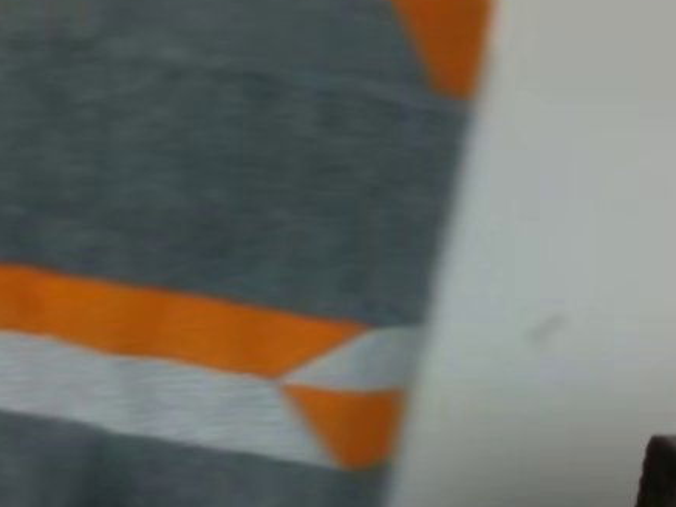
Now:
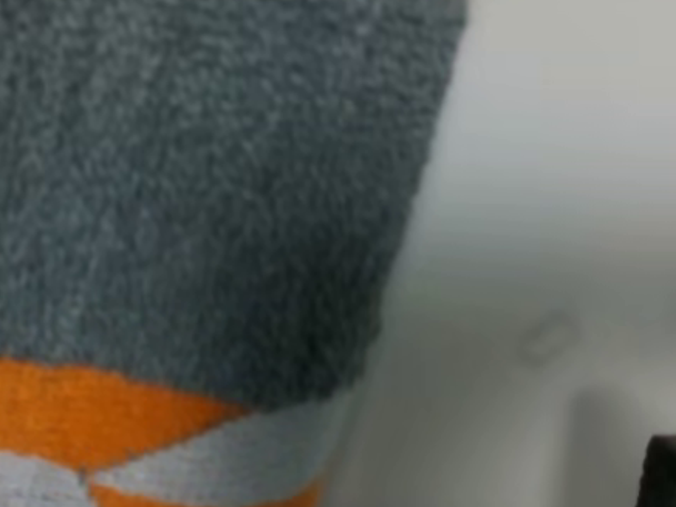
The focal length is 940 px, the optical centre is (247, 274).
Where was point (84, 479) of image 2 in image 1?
[276, 382]
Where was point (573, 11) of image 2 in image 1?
[537, 117]
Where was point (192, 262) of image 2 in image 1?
[331, 256]
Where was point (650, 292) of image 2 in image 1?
[608, 281]
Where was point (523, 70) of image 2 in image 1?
[512, 151]
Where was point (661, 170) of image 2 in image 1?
[604, 206]
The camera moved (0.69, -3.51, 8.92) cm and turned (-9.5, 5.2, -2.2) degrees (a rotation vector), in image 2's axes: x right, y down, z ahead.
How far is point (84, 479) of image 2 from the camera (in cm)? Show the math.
In image 1: (276, 382)
Lens distortion: small
Without the rotation = (276, 382) rotated by (9.5, -5.2, 2.2) degrees = (189, 225)
Shift in y = 225 - 479 = -254 px
Pixels from centre = 225 - 274 = -49 px
Depth = (focal length × move down - pixels from centre × move ahead) / shift = (940 × (-3.51) - (-49) × 8.92) / (-254) = (-3299.4 - (-437.08)) / (-254) = -2862.32 / (-254) = 11.3 cm
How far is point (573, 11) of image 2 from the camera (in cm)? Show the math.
In image 1: (537, 117)
Lens distortion: small
Without the rotation = (537, 117) rotated by (9.5, -5.2, 2.2) degrees = (464, -33)
Shift in x = 464 - 573 = -109 px
Pixels from centre = 464 - 247 = 217 px
Depth = (focal length × move right - pixels from centre × move ahead) / shift = (940 × 0.69 - 217 × 8.92) / (-109) = (648.6 - 1935.64) / (-109) = -1287.04 / (-109) = 11.8 cm
